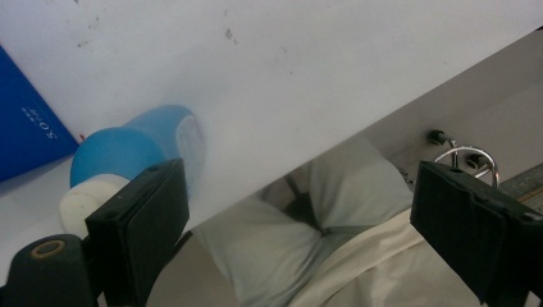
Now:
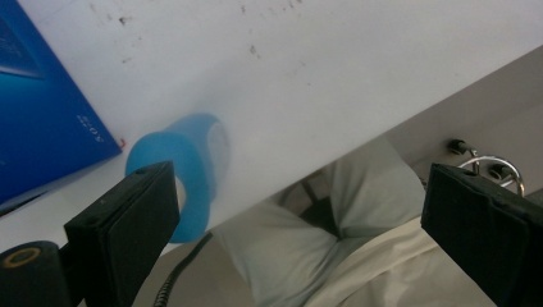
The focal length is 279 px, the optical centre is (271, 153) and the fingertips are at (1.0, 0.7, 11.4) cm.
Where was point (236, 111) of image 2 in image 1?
[211, 103]
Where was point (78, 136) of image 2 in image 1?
[24, 132]
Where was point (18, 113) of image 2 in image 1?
out of view
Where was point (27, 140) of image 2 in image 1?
out of view
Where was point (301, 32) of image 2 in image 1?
[283, 15]
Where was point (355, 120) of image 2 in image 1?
[339, 113]
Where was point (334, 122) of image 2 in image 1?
[318, 115]
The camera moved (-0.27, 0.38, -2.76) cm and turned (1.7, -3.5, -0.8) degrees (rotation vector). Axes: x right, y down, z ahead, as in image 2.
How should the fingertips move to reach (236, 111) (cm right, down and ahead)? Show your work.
Same point in image 1: (211, 103)
Lens distortion: small
With the camera's turn undone = (211, 103) rotated by (-1.7, 3.5, 0.8) degrees = (230, 111)
Disparity in x = 230 - 236 = -6 px, too small to triangulate
Depth ≈ 33.0 cm
Right of the camera = (x - centre x) × depth / focal length = (236 - 271) × 33.0 / 279 = -4.1 cm
Down from the camera = (y - centre y) × depth / focal length = (111 - 153) × 33.0 / 279 = -5.0 cm
From the fingertips = (right, down, depth) - fingertips = (-4.1, -5.0, 33.0) - (1.0, 0.7, 11.4) = (-5.1, -5.7, 21.6) cm
If I closed now, would that point be between the fingertips? no
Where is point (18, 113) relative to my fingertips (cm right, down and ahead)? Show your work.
Same point in image 1: out of view, so can't triangulate
Depth ≈ 21.8 cm
Right of the camera ≈ -20.0 cm
Down from the camera ≈ -3.2 cm
From the fingertips = (right, down, depth) - fingertips = (-20.0, -3.2, 21.8) - (1.0, 0.7, 11.4) = (-21.0, -3.9, 10.4) cm
If I closed now, would that point be between the fingertips? no
